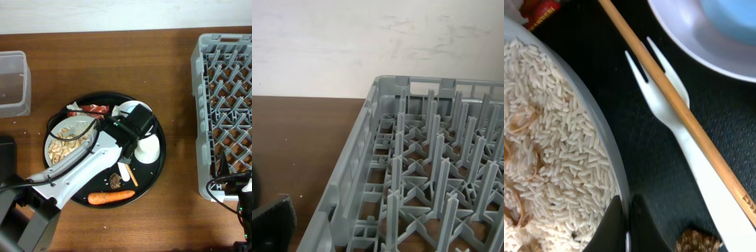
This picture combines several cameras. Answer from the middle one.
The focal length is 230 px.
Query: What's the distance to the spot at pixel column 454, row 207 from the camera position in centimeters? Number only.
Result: 19.9
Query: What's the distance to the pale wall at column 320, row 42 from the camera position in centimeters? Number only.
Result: 56.9
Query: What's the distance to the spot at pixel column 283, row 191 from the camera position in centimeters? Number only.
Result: 34.1
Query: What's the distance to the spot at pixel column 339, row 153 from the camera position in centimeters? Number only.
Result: 41.7
